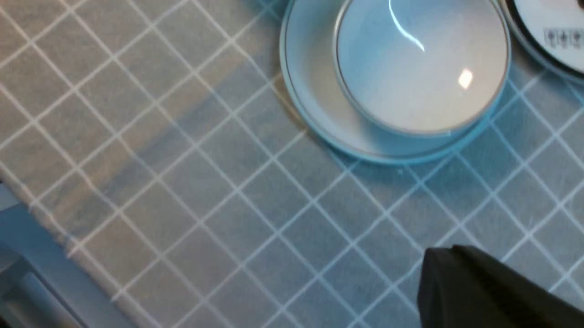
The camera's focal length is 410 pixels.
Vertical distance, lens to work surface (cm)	33
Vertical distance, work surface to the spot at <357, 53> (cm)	3
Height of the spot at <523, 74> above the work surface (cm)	0
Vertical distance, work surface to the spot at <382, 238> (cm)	0
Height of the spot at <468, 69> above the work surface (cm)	2
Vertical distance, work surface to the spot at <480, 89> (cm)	2
